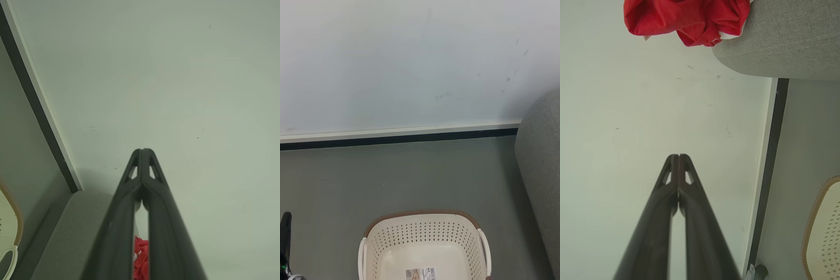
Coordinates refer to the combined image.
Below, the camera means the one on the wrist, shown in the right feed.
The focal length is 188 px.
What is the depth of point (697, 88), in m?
0.603
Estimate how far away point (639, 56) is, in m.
0.542
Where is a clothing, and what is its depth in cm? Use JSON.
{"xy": [686, 17], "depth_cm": 21.7}
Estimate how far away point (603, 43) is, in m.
0.513
